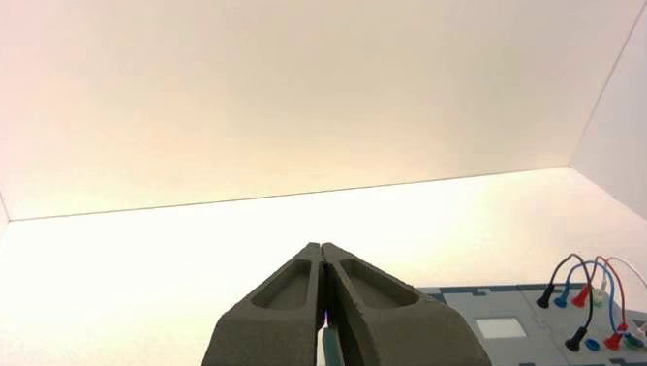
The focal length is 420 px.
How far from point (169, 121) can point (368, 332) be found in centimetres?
63.7

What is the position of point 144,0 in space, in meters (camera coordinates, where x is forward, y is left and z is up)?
(0.554, 0.243, 0.249)

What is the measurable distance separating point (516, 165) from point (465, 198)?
0.191 metres

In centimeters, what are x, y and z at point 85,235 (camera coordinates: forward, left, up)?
(65.0, 38.5, -8.6)

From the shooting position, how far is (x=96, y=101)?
60.5 centimetres

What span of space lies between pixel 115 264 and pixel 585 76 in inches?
36.37

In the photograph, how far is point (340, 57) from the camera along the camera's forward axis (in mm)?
682

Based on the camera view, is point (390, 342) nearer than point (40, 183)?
Yes

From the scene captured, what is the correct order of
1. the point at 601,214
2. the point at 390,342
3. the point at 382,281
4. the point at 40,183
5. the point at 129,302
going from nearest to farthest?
the point at 390,342 → the point at 382,281 → the point at 129,302 → the point at 40,183 → the point at 601,214

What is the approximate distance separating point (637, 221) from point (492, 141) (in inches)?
11.61

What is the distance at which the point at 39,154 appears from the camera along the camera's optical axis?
62.2 cm

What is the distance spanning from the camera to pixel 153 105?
63.4cm

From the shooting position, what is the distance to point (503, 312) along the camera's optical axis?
496 mm

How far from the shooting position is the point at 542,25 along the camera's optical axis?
76.3 centimetres

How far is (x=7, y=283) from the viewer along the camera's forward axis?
55.7cm

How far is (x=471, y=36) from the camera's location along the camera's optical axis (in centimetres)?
73.2

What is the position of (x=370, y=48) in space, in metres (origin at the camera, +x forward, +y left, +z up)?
(0.689, -0.075, 0.218)

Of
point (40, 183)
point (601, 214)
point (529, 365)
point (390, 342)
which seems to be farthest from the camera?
point (601, 214)

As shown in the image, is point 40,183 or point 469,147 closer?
point 40,183

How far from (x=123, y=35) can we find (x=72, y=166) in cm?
23.2

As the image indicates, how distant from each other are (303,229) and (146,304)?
27.4cm

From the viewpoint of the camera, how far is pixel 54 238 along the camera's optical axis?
63.8 centimetres

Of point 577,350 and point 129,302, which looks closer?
point 577,350
